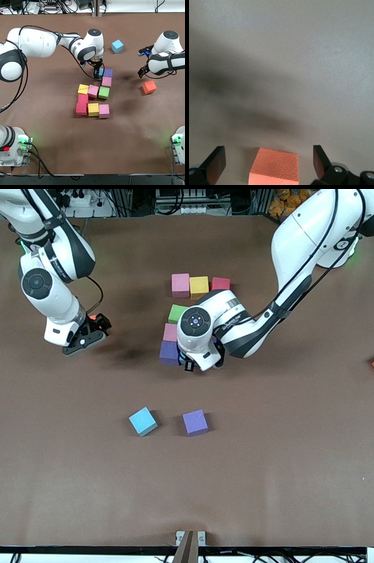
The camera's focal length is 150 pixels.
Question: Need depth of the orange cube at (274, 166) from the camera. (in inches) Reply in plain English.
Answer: Relative to the camera, the orange cube at (274, 166) sits at a depth of 7.6 inches.

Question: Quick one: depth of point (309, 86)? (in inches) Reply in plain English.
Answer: In this image, the depth of point (309, 86) is roughly 8.3 inches.

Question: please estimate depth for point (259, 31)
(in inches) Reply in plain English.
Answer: From the viewpoint of this photo, point (259, 31) is 8.0 inches away.

